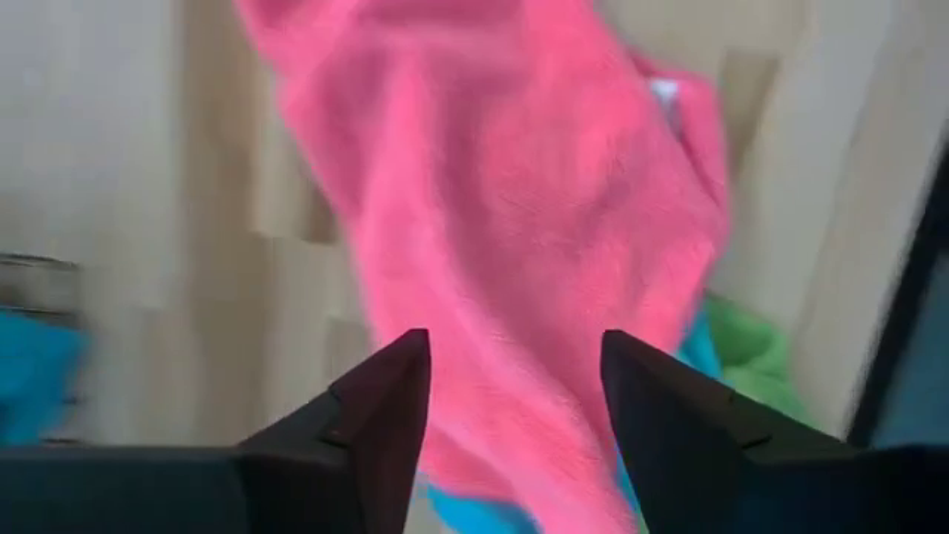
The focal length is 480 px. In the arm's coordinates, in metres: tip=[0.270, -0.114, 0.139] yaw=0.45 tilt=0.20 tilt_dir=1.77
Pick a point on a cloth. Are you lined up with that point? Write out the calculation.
Cloth: pixel (40, 347)
Where the gripper would land: (487, 269)
Gap right in the picture ≈ -0.225 m
Gap up in the picture ≈ -0.038 m
Picture right, in the arm's axes = (cos(yaw), sin(yaw)) = (cos(0.45), sin(0.45)) = (0.900, 0.435)
Picture up, in the arm's axes = (-sin(yaw), cos(yaw)) = (-0.435, 0.900)
Move = gap right * picture right + gap up * picture up = -0.225 * (0.900, 0.435) + (-0.038) * (-0.435, 0.900) = (-0.186, -0.132) m
Goal = tip + move = (0.270, -0.114) + (-0.186, -0.132) = (0.084, -0.246) m
Distance to move = sqrt((-0.186)^2 + (-0.132)^2) = 0.228 m
Lined up (within 0.02 m)? 0.228 >= 0.02, so no
